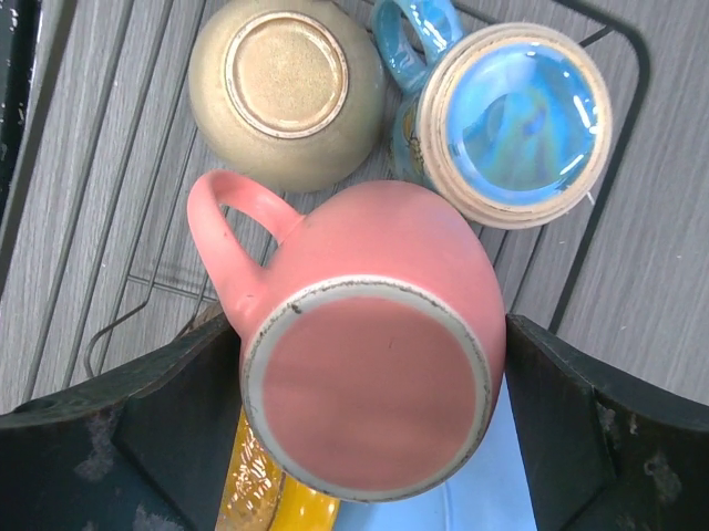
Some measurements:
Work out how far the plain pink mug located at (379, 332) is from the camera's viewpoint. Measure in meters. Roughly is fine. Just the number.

0.10

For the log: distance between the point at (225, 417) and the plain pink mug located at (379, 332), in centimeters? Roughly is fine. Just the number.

5

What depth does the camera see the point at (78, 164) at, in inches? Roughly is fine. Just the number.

12

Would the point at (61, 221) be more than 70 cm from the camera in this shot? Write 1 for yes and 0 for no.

0

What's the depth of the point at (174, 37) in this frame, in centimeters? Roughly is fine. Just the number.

30

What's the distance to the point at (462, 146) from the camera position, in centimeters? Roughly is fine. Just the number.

19

